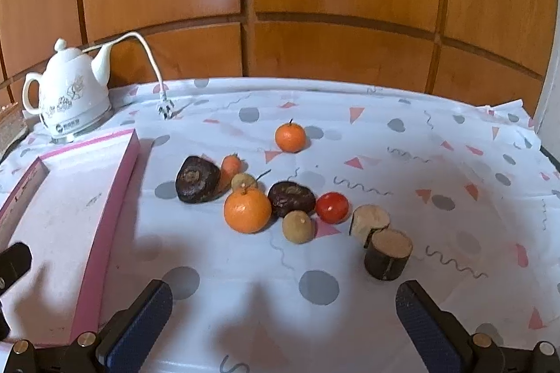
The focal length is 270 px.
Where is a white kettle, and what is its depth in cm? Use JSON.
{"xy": [73, 102], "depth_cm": 36.0}
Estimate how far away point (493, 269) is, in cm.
19.9
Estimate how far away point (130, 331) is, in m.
0.070
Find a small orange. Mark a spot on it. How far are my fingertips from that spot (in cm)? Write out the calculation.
Where the fingertips would meet: pixel (285, 274), depth ≈ 12.9 cm
Small orange: pixel (290, 137), depth ≈ 32.9 cm
Forward = object depth - fingertip depth = 32.9 - 12.9 = 20.0 cm
Right of the fingertips ≈ 0.8 cm
Down from the fingertips ≈ -11.2 cm
Straight-line distance = √(forward² + right² + down²) = √(20.0² + 0.8² + (-11.2)²) = 22.9 cm
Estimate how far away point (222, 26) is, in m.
0.435
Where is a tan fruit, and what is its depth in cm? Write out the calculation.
Position in the image: (297, 227)
Edge pixels: (298, 210), (298, 243)
Span in the image = 243 - 210 = 33 px
Physical span ≈ 2.7 cm
Depth = focal length · physical span / span in the image = 270 · 2.7 / 33 = 22.1 cm
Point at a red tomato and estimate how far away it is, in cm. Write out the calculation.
Position in the image: (332, 205)
Edge pixels: (319, 217), (346, 198)
Span in the image = √((346 - 319)² + (217 - 198)²) = 33 px
Physical span ≈ 3.0 cm
Depth = focal length · physical span / span in the image = 270 · 3.0 / 33 = 24.5 cm
